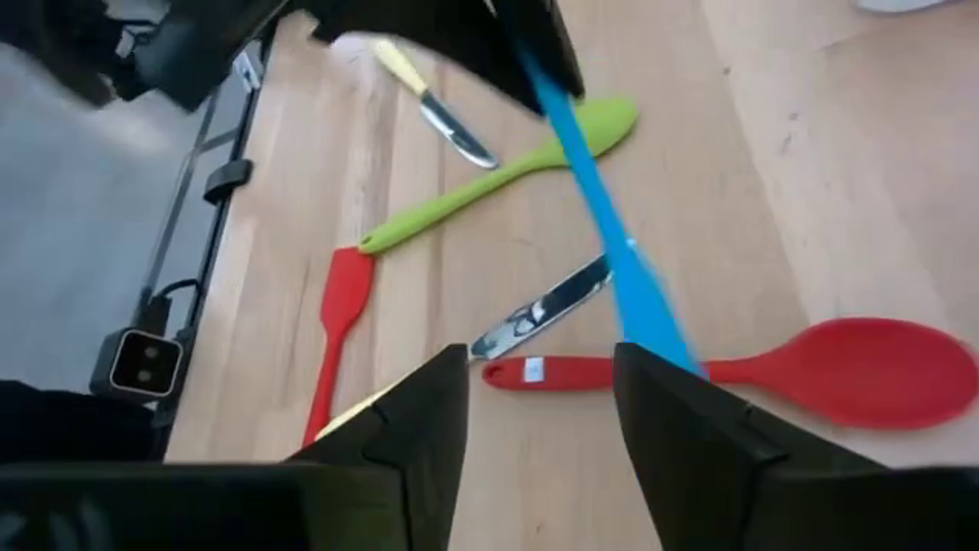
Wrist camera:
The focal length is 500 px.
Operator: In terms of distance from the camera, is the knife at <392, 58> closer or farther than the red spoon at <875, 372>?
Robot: farther
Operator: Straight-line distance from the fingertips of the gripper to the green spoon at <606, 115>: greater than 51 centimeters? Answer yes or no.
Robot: No
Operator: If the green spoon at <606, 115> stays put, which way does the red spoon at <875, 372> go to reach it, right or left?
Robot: left
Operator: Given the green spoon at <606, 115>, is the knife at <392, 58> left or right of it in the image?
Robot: left
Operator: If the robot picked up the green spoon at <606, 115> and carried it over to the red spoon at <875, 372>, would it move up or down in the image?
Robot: down
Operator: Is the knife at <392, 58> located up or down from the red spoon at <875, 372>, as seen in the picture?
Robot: up
